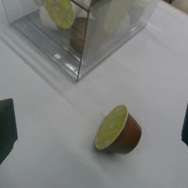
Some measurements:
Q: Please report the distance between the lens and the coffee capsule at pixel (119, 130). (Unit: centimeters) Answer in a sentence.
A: From the lens, the coffee capsule at pixel (119, 130) is about 16.4 cm away.
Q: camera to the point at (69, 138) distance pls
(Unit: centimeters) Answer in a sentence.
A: Seen from the camera, the point at (69, 138) lies at a depth of 19.5 cm.
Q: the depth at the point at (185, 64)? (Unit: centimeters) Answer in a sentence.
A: The distance from the camera to the point at (185, 64) is 29.1 cm.
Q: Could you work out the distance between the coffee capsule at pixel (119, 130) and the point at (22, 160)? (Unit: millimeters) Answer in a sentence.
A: The estimated distance from the point at (22, 160) to the coffee capsule at pixel (119, 130) is 106 mm.
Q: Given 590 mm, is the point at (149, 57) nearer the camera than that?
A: yep
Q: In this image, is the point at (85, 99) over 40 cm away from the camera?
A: nope
